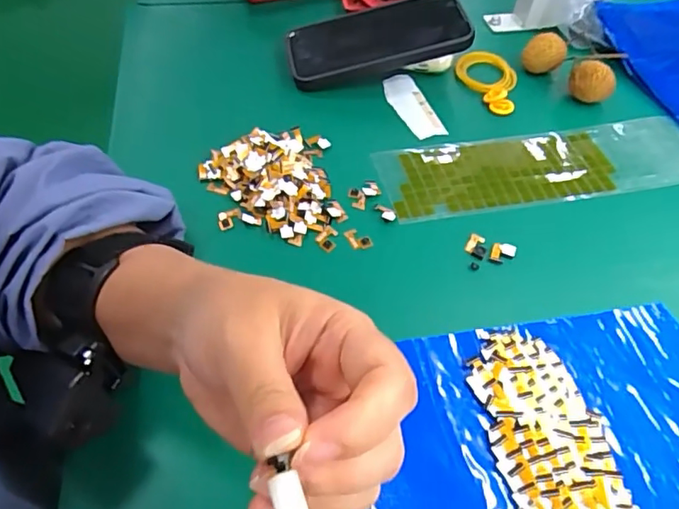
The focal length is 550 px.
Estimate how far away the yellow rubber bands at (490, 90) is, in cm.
49.2
